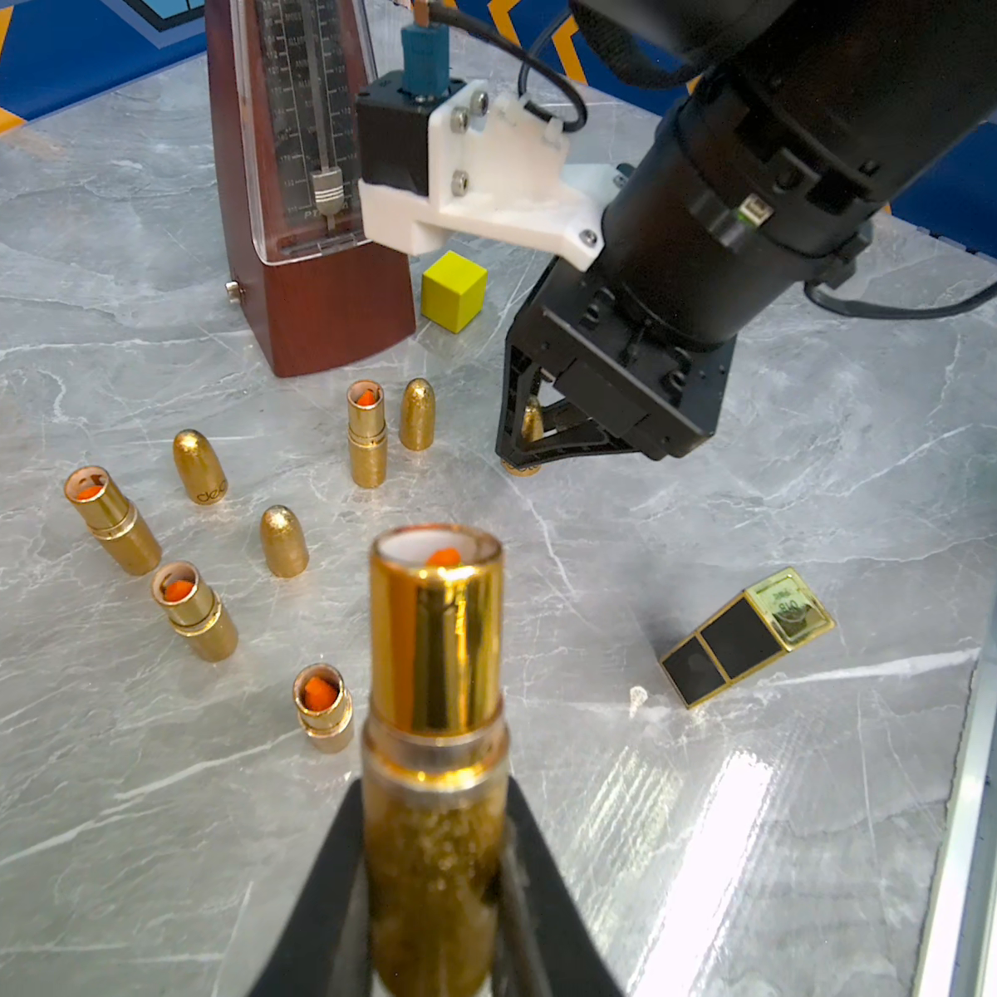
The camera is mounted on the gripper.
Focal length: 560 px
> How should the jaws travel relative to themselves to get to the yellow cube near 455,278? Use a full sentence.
Getting the fingertips onto the yellow cube near 455,278 requires moving 1.2 centimeters to the right, 4.1 centimeters up and 29.3 centimeters forward.
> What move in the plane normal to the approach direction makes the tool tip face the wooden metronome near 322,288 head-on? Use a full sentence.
Relative to where the gripper currently aims, the wooden metronome near 322,288 lies 5.9 centimeters to the left and 4.3 centimeters up.
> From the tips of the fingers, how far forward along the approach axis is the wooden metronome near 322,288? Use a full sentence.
Along the tool axis, the wooden metronome near 322,288 sits beyond the tool tip by 24.5 centimeters.
